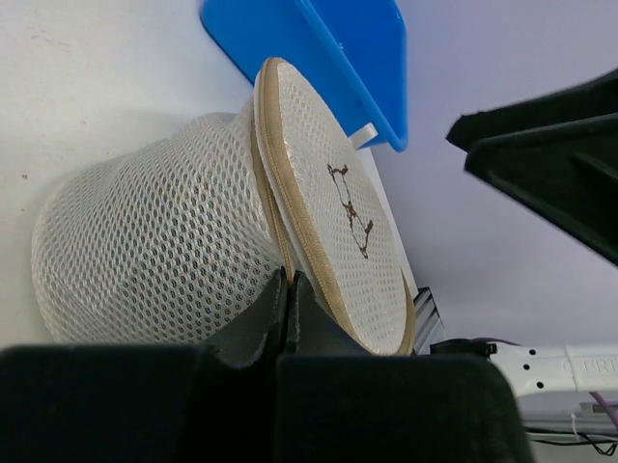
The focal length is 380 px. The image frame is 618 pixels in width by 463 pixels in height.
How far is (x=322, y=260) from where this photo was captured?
0.452 ft

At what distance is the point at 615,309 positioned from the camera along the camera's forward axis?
0.626 metres

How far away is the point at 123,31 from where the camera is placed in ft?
1.103

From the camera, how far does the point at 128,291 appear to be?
0.161 m

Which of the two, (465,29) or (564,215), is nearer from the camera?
(564,215)

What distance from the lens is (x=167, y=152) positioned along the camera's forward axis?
0.552ft

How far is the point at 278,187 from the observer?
136 millimetres

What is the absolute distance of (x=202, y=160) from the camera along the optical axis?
15.2cm

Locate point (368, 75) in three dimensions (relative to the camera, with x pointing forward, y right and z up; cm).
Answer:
(65.6, 10.6, 27.6)

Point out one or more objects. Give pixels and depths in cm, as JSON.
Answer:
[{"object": "lid", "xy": [319, 145], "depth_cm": 17.8}]

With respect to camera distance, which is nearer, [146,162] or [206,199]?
[206,199]

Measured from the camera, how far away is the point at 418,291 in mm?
777

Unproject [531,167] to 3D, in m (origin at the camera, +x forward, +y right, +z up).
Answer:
(0.135, 0.081, 0.024)

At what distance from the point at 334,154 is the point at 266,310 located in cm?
11.5

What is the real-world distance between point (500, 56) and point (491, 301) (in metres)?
0.447

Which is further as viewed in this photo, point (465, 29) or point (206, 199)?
point (465, 29)

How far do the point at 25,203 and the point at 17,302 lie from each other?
63 millimetres

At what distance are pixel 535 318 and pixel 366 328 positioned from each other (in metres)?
0.680
